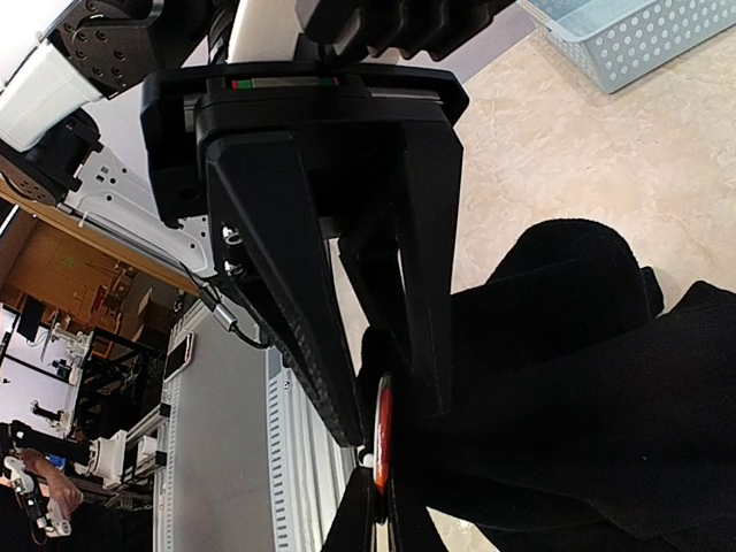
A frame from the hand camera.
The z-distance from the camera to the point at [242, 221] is 8 cm.
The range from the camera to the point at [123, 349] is 313 cm.
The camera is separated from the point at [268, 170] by 8 cm.
